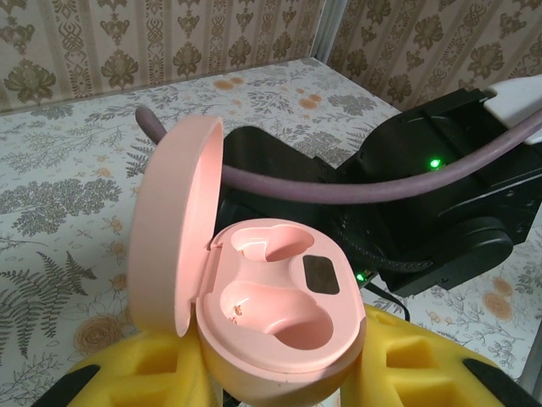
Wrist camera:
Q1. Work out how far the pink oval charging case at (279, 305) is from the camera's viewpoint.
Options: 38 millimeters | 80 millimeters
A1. 80 millimeters

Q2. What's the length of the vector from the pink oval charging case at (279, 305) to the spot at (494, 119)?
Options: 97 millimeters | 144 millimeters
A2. 144 millimeters

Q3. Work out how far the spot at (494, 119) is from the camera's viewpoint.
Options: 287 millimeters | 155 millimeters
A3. 155 millimeters

